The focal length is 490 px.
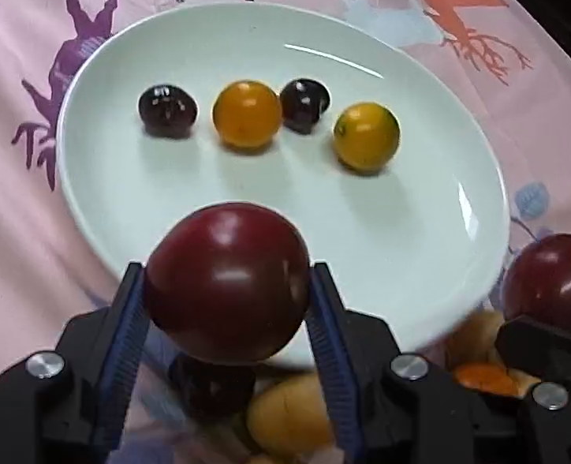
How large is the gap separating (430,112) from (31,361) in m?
0.302

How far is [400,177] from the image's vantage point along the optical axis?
296 mm

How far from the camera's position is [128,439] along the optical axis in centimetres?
18.3

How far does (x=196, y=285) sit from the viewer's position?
0.104 m

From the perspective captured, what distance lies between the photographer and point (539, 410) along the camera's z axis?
73 millimetres

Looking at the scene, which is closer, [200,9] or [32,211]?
[32,211]

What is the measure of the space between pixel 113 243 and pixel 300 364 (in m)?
0.094

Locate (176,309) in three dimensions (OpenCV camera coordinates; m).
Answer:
(-0.024, 0.018, 0.106)

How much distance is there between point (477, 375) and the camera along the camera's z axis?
0.199 metres

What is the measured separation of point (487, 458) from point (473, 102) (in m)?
0.346

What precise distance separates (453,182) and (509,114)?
0.427ft

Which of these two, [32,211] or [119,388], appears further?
[32,211]

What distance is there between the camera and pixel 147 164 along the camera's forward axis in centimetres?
25.2

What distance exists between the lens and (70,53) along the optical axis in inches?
11.47

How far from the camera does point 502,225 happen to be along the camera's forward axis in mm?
258

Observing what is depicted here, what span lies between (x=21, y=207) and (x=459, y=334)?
23.1 cm

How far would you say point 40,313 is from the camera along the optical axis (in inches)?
7.86

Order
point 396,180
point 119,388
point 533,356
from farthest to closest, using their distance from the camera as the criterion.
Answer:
1. point 396,180
2. point 533,356
3. point 119,388

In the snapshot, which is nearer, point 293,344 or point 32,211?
point 293,344

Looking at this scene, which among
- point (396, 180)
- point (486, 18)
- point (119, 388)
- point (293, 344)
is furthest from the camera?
point (486, 18)

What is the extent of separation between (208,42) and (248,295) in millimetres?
246

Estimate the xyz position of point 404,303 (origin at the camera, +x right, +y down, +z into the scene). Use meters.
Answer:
(0.061, 0.038, 0.244)

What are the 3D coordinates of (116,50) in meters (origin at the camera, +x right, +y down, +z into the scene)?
(-0.100, -0.106, 0.260)
